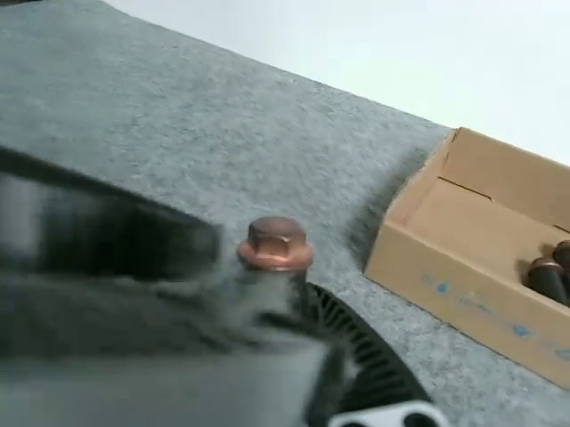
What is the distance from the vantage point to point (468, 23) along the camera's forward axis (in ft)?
1.24

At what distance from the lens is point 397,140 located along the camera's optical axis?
0.40 m

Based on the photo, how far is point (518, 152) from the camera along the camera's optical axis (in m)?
0.31

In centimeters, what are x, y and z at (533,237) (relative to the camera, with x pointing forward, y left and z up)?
(31.0, -18.4, -1.8)

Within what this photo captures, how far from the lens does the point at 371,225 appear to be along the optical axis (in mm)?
302

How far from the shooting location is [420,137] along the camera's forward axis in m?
0.41

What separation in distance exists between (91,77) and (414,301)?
40.2 cm

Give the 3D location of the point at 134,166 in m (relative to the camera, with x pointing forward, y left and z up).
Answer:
(0.325, 0.130, 0.038)

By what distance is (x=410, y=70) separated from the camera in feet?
1.41

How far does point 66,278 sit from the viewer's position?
7.3cm

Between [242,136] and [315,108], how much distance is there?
3.99 inches

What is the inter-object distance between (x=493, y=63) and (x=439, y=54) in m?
0.05

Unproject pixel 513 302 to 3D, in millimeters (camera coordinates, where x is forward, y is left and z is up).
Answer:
(208, -112, -45)

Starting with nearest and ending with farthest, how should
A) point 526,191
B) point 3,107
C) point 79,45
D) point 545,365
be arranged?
1. point 545,365
2. point 526,191
3. point 3,107
4. point 79,45

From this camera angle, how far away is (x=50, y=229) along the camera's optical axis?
2.86 inches

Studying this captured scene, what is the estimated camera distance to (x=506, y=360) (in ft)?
0.75

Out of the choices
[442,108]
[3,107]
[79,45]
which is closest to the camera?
[3,107]

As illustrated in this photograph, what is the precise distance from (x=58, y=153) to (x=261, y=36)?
0.28 metres

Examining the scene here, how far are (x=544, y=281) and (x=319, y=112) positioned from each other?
267 mm

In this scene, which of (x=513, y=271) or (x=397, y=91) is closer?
(x=513, y=271)

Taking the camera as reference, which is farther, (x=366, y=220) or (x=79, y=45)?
(x=79, y=45)

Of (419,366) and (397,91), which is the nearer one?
(419,366)
